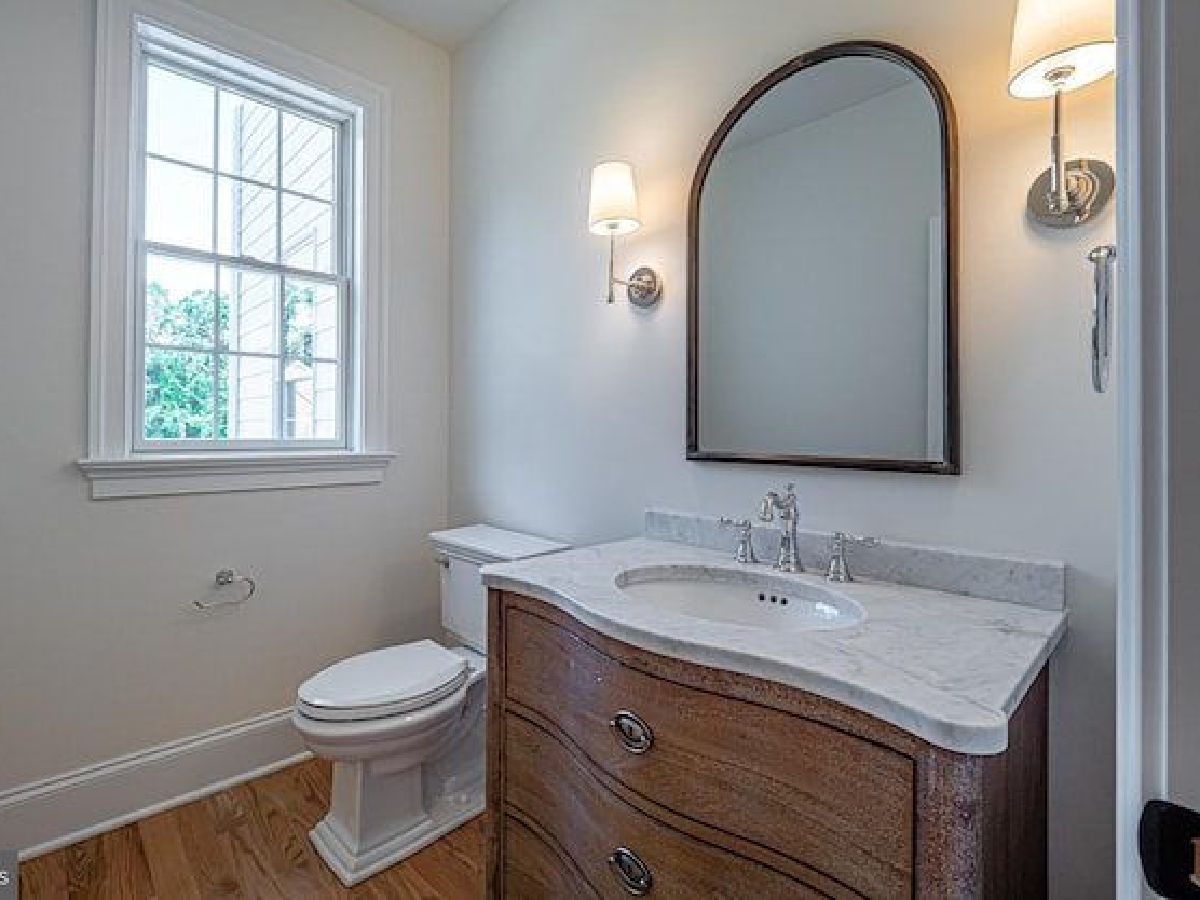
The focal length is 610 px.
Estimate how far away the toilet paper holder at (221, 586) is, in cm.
204.8
